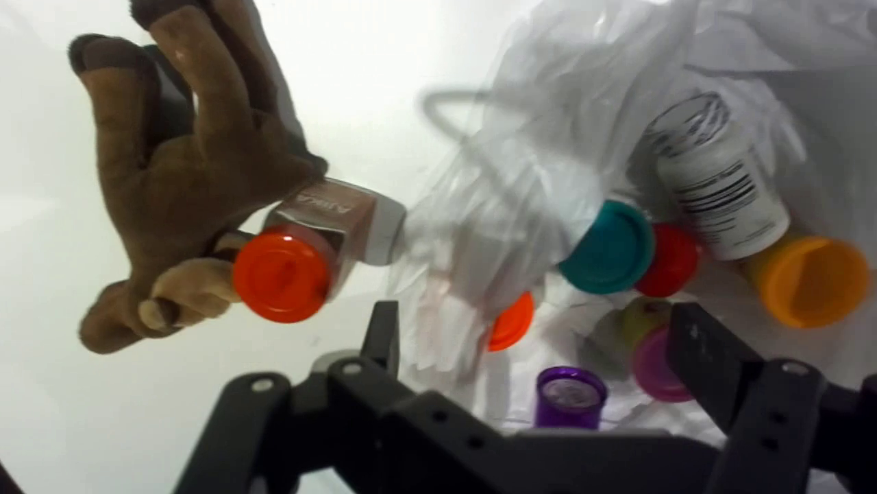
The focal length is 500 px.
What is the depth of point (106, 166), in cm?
26.1
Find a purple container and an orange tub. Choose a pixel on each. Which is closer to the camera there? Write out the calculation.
Purple container: pixel (570, 398), depth ≈ 32.8 cm
Orange tub: pixel (815, 282), depth ≈ 26.9 cm
Comparison: 26.9 < 32.8
Closer to the camera: orange tub
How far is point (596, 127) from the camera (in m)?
0.23
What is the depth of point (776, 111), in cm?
27.8
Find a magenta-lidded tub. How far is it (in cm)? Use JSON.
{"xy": [655, 370], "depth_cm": 29.3}
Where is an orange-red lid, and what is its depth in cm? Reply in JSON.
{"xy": [513, 322], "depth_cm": 28.1}
